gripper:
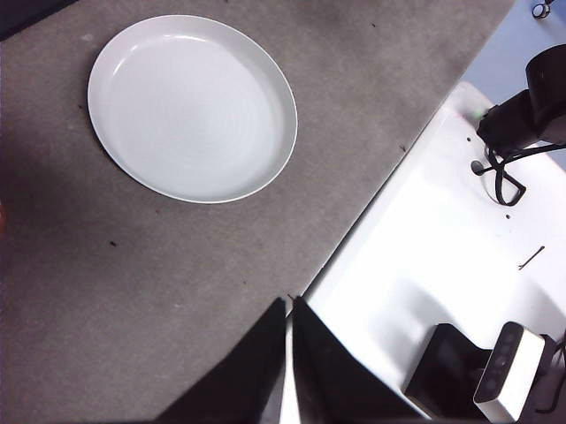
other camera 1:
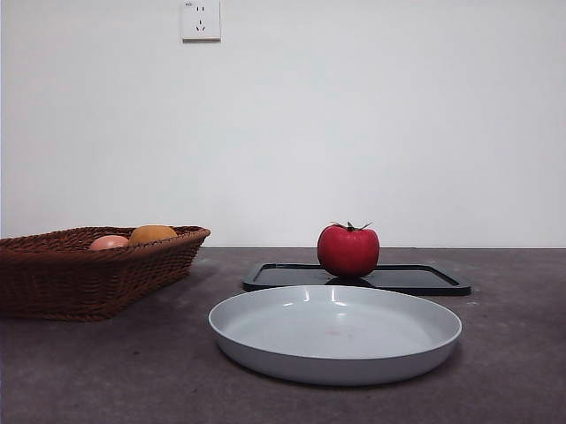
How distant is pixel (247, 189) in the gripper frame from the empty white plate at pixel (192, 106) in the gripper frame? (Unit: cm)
Around 9.5 centimeters
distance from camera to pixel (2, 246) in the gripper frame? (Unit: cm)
Around 29.9 centimeters
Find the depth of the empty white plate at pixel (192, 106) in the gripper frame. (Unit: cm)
Around 38.0 centimeters
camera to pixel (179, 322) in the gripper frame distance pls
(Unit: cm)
Around 32.9 centimeters
